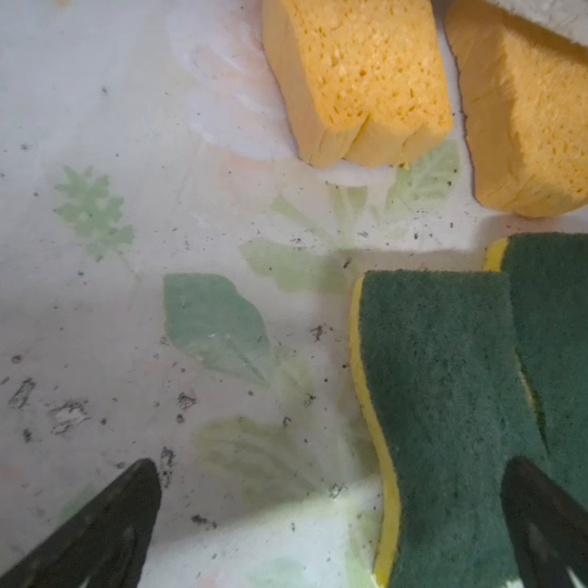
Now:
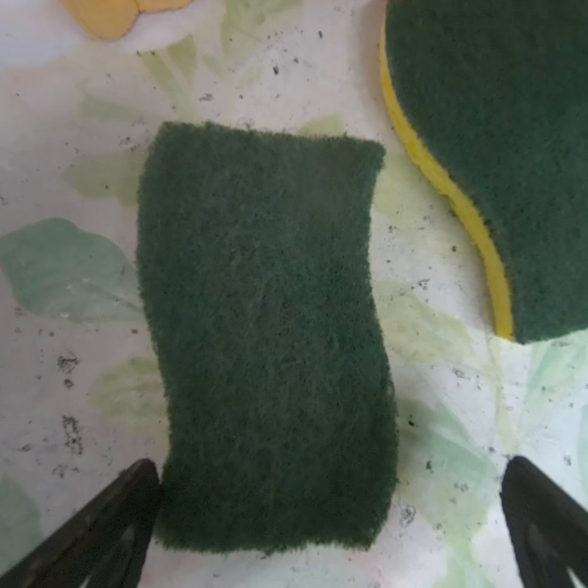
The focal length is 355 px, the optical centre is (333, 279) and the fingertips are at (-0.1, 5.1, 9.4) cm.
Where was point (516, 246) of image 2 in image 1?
[557, 440]
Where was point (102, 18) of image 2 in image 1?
[318, 153]
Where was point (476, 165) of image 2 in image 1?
[545, 372]
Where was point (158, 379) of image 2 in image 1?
[257, 443]
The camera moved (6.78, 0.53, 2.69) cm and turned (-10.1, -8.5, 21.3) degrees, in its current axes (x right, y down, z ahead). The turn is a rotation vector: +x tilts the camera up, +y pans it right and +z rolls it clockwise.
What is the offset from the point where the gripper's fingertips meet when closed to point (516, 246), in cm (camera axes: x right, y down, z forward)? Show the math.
In image 1: (557, 440)
Lens distortion: small
Corrected for the turn = (557, 440) rotated by (10.1, 8.5, -21.3) degrees = (663, 279)
Parallax in x = 663 − 516 = 147 px
Pixels from centre = 663 − 333 = 330 px
Depth = (focal length × move right − pixels from centre × move ahead) ÷ parallax = (355 × 6.78 − 330 × 2.69) ÷ 147 = (2406.9 − 887.7) ÷ 147 = 1519.2 ÷ 147 = 10.3 cm
Right of the camera = (x − centre x) × depth ÷ focal length = (516 − 333) × 10.3 ÷ 355 = 5.3 cm
Down from the camera = (y − centre y) × depth ÷ focal length = (246 − 279) × 10.3 ÷ 355 = -1.0 cm
Offset = (right, down, depth) − fingertips = (5.3, -1.0, 10.3) − (-0.1, 5.1, 9.4) = (5.4, -6.1, 0.9) cm
Would closing now pinch that exact spot? no
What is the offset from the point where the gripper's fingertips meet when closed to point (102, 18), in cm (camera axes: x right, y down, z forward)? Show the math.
In image 1: (318, 153)
Lens distortion: small
Corrected for the turn = (318, 153) rotated by (10.1, 8.5, -21.3) degrees = (310, 85)
Parallax in x = 310 − 102 = 208 px
Pixels from centre = 310 − 333 = -23 px
Depth = (focal length × move right − pixels from centre × move ahead) ÷ parallax = (355 × 6.78 − (-23) × 2.69) ÷ 208 = (2406.9 − (-61.87)) ÷ 208 = 2468.77 ÷ 208 = 11.9 cm
Right of the camera ≈ -7.8 cm
Down from the camera ≈ -8.2 cm
Offset = (right, down, depth) − fingertips = (-7.8, -8.2, 11.9) − (-0.1, 5.1, 9.4) = (-7.7, -13.3, 2.5) cm
Would closing now pinch that exact spot? no
